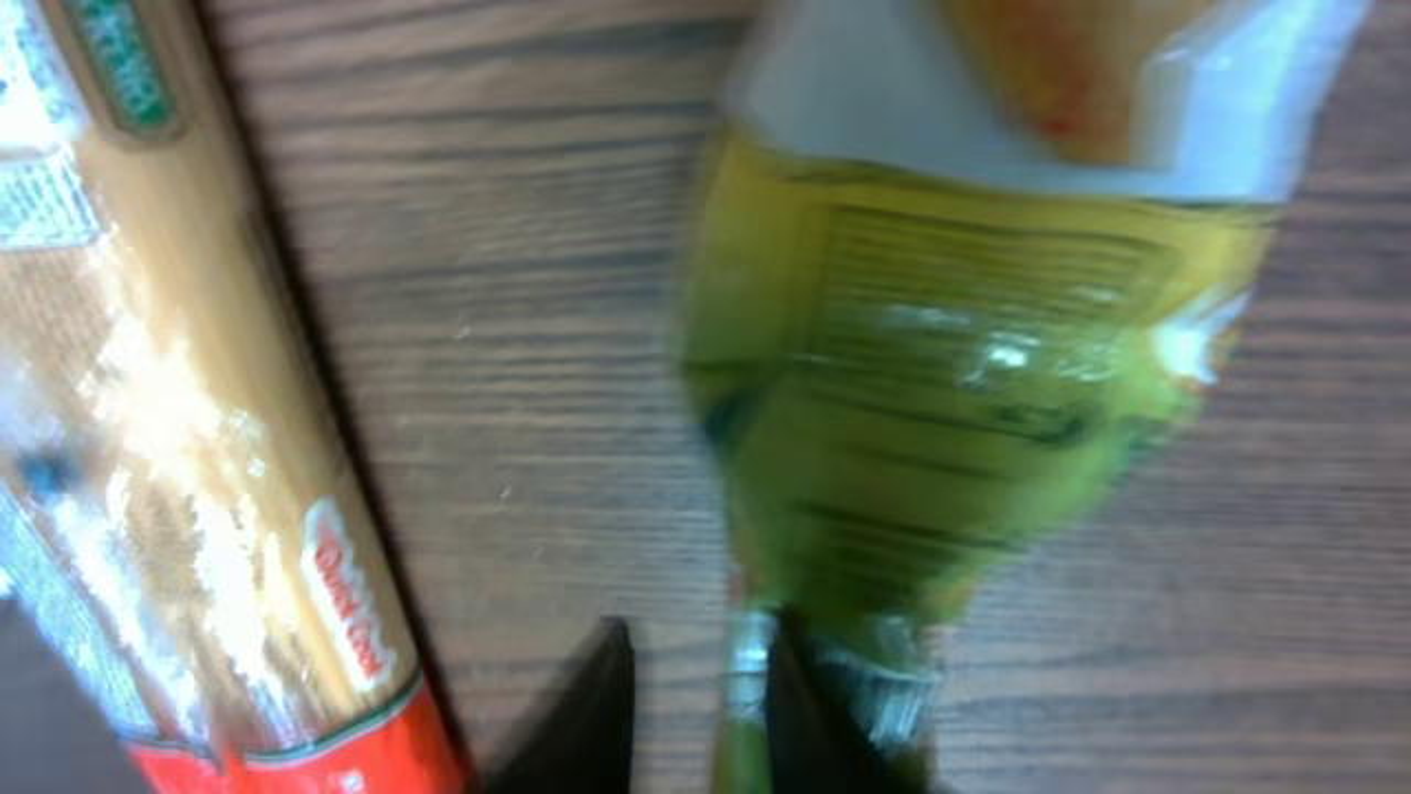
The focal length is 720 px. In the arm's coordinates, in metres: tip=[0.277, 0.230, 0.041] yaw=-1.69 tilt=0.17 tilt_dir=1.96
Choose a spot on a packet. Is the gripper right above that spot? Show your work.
Packet: pixel (1006, 166)
Going straight down, the gripper lands at: (738, 446)
Offset right in the image ~ 0.035 m
Offset up in the image ~ 0.058 m
Image right, in the arm's axes = (cos(yaw), sin(yaw)) = (cos(-1.69), sin(-1.69)) = (-0.119, -0.993)
Image up, in the arm's axes = (-sin(yaw), cos(yaw)) = (0.993, -0.119)
Move = offset right * image right + offset up * image up = 0.035 * (-0.119, -0.993) + 0.058 * (0.993, -0.119) = (0.053, -0.042) m
Target = tip + move = (0.277, 0.230) + (0.053, -0.042) = (0.330, 0.188) m
Distance to move = sqrt(0.053**2 + (-0.042)**2) = 0.068 m
Lined up (within 0.02 m)? 0.068 >= 0.02, so no
